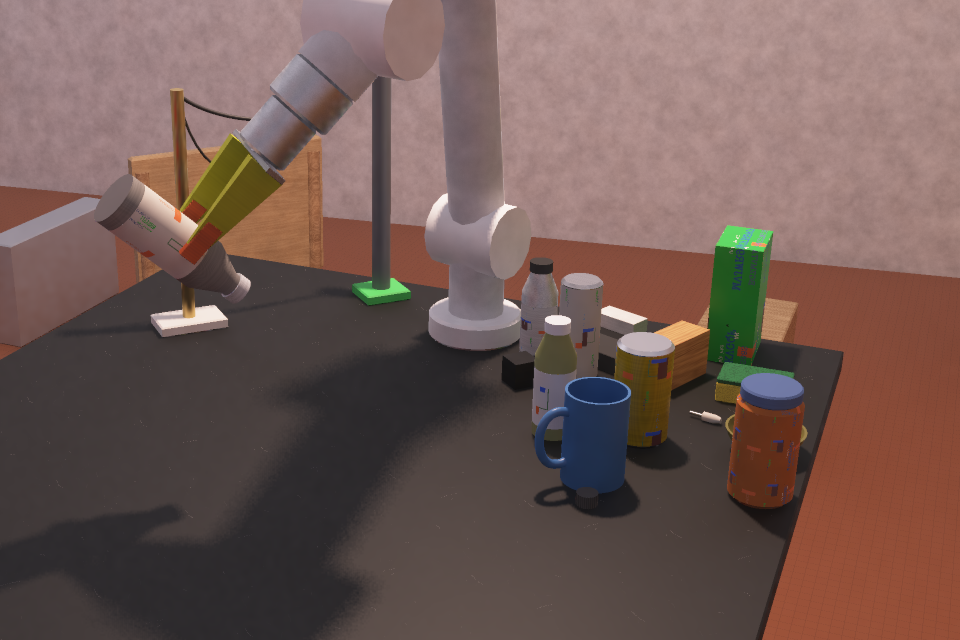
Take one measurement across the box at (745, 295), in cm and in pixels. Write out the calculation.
Actual size ≈ 7.1 cm
Endpoints: (711, 292), (765, 298)
Apparent size = √((765 - 711)² + (298 - 292)²) = 54 px
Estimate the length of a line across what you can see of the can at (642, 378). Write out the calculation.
Actual size ≈ 13.3 cm
Endpoints: (638, 448), (646, 332)
Apparent size = √((646 - 638)² + (448 - 332)²) = 116 px
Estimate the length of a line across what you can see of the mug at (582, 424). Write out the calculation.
Actual size ≈ 12.2 cm
Endpoints: (577, 488), (586, 377)
Apparent size = √((586 - 577)² + (488 - 377)²) = 111 px
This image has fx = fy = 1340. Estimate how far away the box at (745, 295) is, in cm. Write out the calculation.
Distance = focal length × actual size / apparent size = 1340 × 7.1 / 54 = 176.2 cm
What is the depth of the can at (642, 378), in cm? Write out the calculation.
Distance = focal length × actual size / apparent size = 1340 × 13.3 / 116 = 153.6 cm
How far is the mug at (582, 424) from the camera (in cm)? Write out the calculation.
Distance = focal length × actual size / apparent size = 1340 × 12.2 / 111 = 147.3 cm
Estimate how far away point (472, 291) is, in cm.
179.7
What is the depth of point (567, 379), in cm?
153.9
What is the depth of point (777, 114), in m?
4.643
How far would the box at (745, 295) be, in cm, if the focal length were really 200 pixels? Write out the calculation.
Distance = focal length × actual size / apparent size = 200 × 7.1 / 54 = 26.3 cm
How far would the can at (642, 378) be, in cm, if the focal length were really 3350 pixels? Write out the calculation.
Distance = focal length × actual size / apparent size = 3350 × 13.3 / 116 = 384.1 cm
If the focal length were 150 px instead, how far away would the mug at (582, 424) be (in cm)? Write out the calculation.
Distance = focal length × actual size / apparent size = 150 × 12.2 / 111 = 16.5 cm
